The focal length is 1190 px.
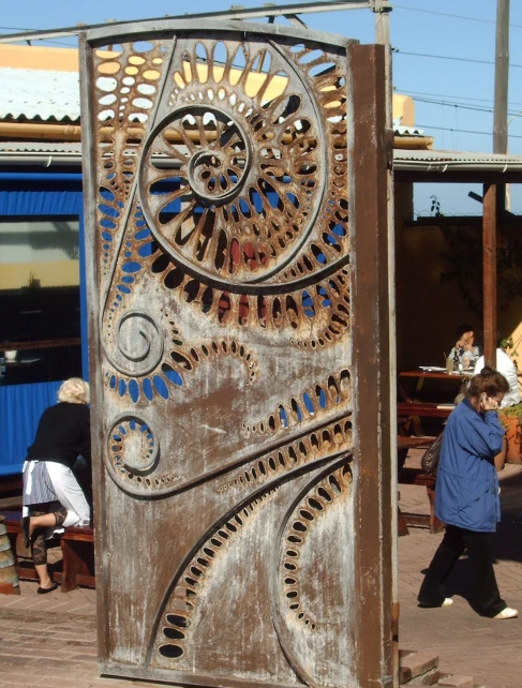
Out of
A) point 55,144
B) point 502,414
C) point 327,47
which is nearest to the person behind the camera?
point 327,47

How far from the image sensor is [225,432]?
4.81m

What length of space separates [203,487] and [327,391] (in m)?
0.68

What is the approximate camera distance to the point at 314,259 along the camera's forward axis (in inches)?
181

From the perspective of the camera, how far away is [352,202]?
450 cm

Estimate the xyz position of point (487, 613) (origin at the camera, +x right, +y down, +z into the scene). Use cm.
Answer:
(138, 164, 729)

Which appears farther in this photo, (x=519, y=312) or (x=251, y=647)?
(x=519, y=312)

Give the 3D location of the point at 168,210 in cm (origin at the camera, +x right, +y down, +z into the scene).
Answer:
(-75, -109, 970)

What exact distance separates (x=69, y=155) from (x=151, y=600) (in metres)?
5.36

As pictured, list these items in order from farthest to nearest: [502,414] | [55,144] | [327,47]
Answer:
[502,414] > [55,144] > [327,47]

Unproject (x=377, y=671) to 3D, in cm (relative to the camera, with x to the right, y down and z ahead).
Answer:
(45, 125, 458)

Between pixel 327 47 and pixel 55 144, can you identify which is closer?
pixel 327 47

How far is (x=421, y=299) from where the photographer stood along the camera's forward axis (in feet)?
50.3

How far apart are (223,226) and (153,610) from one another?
162cm

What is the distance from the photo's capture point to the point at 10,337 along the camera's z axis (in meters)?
10.6

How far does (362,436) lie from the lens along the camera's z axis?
4543 millimetres

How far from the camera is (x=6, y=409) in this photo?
32.1ft

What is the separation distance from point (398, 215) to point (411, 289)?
1067 mm

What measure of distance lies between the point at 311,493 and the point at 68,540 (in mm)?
3294

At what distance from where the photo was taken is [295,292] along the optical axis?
467 cm

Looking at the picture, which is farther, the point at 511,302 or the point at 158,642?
the point at 511,302

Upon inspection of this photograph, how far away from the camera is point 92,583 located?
7.59m

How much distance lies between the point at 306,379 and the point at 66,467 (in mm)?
3489
